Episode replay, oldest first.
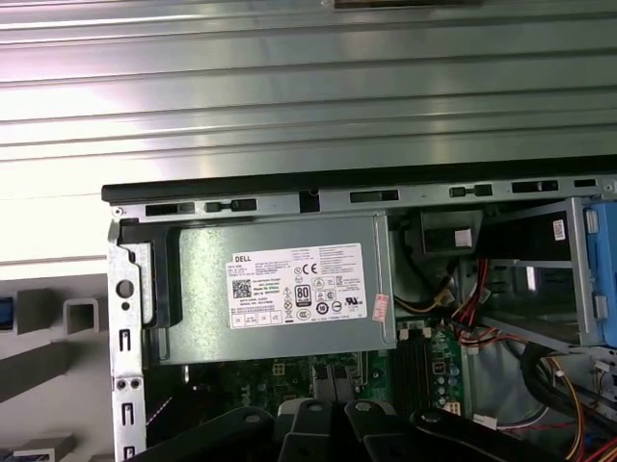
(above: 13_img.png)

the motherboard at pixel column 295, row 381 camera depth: 348 mm
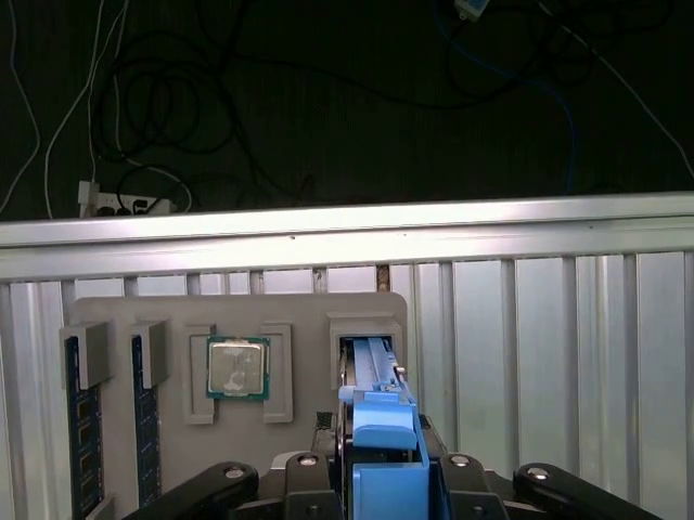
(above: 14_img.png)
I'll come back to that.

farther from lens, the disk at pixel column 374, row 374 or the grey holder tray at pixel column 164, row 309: the grey holder tray
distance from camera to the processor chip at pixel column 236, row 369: 252 mm
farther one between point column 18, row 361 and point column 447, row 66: point column 447, row 66
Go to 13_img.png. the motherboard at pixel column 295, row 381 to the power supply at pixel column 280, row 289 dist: 167 mm
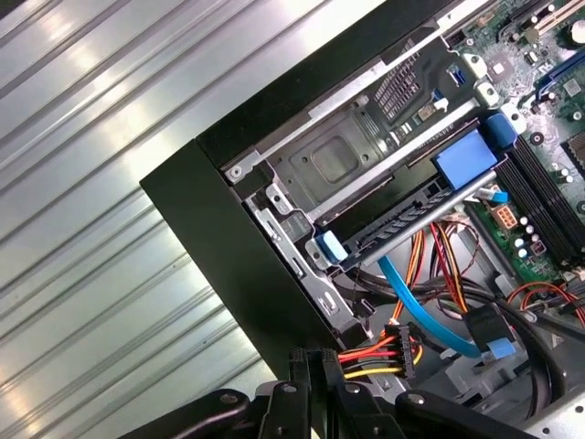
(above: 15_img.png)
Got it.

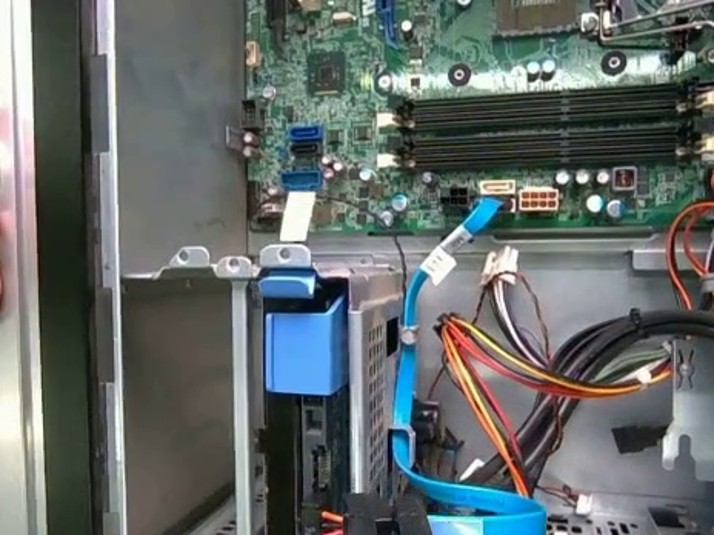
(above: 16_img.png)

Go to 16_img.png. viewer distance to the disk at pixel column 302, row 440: 201 mm
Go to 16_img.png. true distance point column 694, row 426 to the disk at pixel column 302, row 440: 171 mm
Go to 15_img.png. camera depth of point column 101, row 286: 358 mm
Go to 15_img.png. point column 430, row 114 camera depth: 247 mm
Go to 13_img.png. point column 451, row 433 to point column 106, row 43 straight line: 451 mm
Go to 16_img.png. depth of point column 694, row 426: 256 mm
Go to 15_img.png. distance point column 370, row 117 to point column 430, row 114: 100 mm
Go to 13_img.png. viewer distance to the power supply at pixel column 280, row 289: 216 mm
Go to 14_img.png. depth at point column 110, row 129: 1096 mm
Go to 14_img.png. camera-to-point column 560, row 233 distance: 276 mm
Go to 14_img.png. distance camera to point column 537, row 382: 281 mm
